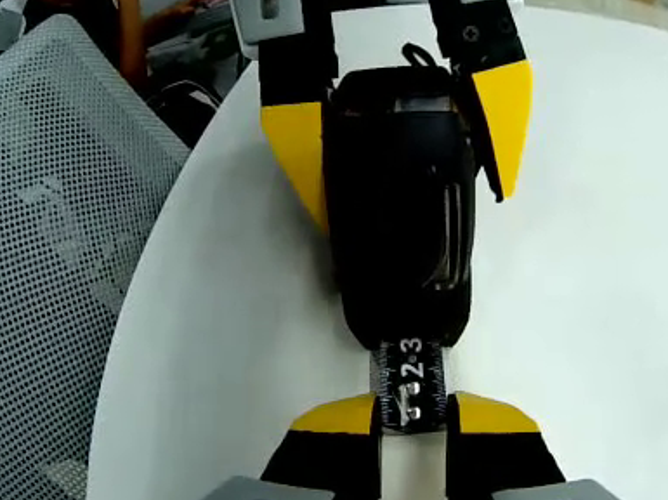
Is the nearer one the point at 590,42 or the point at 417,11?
the point at 590,42

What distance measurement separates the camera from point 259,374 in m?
0.151

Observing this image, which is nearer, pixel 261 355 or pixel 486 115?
pixel 486 115

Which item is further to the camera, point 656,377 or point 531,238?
point 531,238

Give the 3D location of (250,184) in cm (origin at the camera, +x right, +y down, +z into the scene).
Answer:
(-5.2, -3.8, 22.0)

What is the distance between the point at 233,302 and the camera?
0.571 feet

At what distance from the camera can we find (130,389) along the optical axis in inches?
6.12

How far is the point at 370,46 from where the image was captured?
33.8cm

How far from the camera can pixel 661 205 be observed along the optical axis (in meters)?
0.148

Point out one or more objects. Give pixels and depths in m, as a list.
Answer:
- blade (412, 372): 0.120 m
- tape measure (403, 209): 0.102 m

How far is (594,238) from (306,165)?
142 mm

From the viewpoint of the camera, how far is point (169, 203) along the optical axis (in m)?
0.227

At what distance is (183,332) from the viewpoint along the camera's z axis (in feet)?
0.556

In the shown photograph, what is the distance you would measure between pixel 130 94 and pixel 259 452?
25.6 cm

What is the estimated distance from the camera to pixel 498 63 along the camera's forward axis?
0.097m

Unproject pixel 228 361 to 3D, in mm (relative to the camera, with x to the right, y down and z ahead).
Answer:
(-49, 50, 157)

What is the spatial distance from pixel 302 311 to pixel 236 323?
0.107 ft

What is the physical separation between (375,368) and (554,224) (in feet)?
0.371
